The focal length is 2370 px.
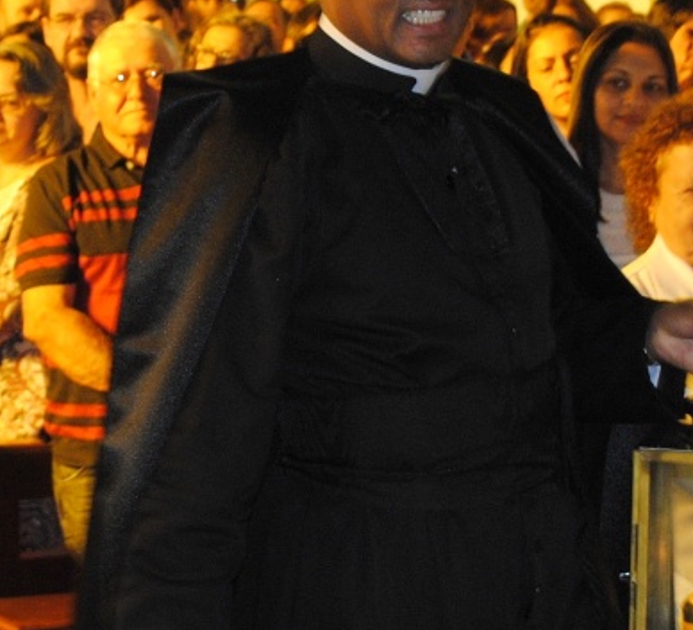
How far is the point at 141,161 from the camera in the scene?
17.4 ft

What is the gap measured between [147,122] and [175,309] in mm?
2476

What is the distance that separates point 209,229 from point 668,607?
703 millimetres

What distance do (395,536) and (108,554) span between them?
349 millimetres

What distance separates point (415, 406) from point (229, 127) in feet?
1.31

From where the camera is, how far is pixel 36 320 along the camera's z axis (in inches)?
205

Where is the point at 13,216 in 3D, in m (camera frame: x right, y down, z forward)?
(-0.79, -0.23, 5.64)

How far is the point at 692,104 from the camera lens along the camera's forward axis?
4.22 meters

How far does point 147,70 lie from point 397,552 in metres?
2.53

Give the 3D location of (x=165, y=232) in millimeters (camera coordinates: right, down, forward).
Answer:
(-212, -96, 2779)

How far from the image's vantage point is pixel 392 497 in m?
2.84

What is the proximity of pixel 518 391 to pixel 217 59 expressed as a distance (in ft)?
12.1

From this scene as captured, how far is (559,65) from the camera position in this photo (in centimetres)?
617

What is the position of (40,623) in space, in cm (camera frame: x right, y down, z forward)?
(-68, 69, 531)

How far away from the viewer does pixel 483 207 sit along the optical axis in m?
2.96

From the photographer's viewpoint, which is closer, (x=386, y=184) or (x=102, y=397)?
(x=386, y=184)

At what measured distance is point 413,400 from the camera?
112 inches

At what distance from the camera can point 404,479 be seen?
284 centimetres

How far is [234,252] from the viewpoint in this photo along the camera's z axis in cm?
274

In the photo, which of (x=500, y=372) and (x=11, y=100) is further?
(x=11, y=100)
